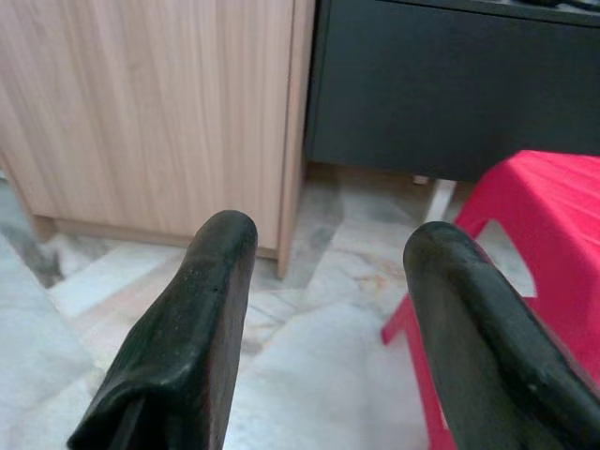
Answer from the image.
From the look of it, the spot at pixel (175, 301) is six centimetres from the camera.
The spot at pixel (233, 28) sits fifty-four centimetres from the camera.
The difference in camera distance, the spot at pixel (49, 172) minus the spot at pixel (80, 85), is twelve centimetres.
The camera sees the spot at pixel (48, 244) at a depth of eighty-eight centimetres.
